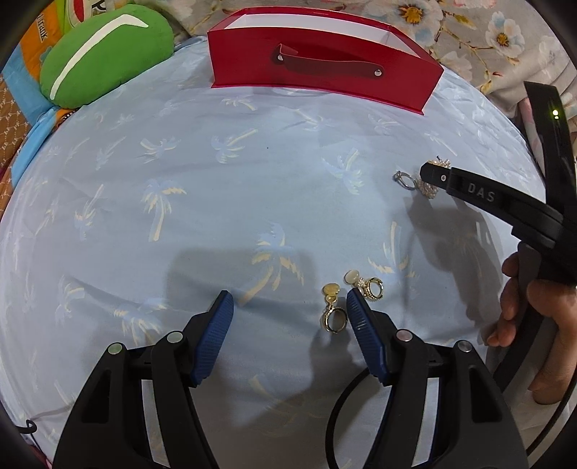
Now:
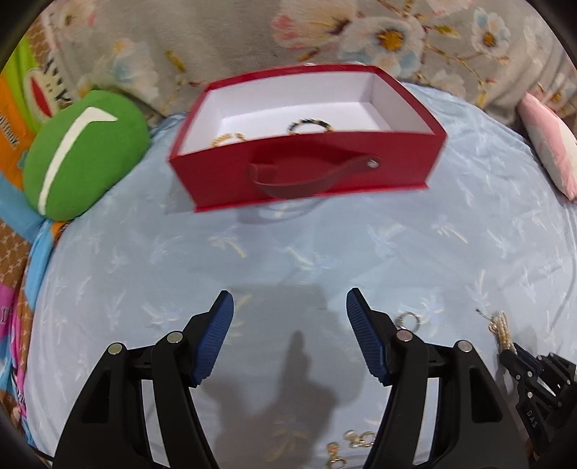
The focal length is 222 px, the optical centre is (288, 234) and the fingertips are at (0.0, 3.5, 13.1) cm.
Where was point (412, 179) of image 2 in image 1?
[410, 103]
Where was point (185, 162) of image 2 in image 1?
[219, 35]
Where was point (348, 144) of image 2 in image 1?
[360, 51]
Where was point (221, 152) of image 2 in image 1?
[255, 32]
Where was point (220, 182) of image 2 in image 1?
[244, 59]
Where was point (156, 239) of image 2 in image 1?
[168, 101]
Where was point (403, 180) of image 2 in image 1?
[402, 101]
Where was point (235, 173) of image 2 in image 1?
[260, 53]
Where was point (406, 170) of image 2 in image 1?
[406, 92]
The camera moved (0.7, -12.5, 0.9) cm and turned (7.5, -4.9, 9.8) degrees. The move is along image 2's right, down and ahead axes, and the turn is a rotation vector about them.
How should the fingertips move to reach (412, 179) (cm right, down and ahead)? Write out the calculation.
In image 1: (410, 103)
Lens distortion: too large to triangulate
Depth ≈ 25.5 cm
Right of the camera ≈ 16.4 cm
Down from the camera ≈ -7.2 cm
From the fingertips = (right, down, depth) - fingertips = (16.4, -7.2, 25.5) - (0.0, 3.5, 13.1) = (16.4, -10.7, 12.4) cm
If I closed now, would that point be between the fingertips? no
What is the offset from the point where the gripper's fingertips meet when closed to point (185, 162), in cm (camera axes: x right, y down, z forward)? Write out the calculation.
In image 1: (219, 35)
Lens distortion: too large to triangulate
Depth ≈ 21.0 cm
Right of the camera ≈ -11.0 cm
Down from the camera ≈ -7.6 cm
From the fingertips = (right, down, depth) - fingertips = (-11.0, -7.6, 21.0) - (0.0, 3.5, 13.1) = (-11.0, -11.1, 7.9) cm
If I closed now, would that point be between the fingertips? no
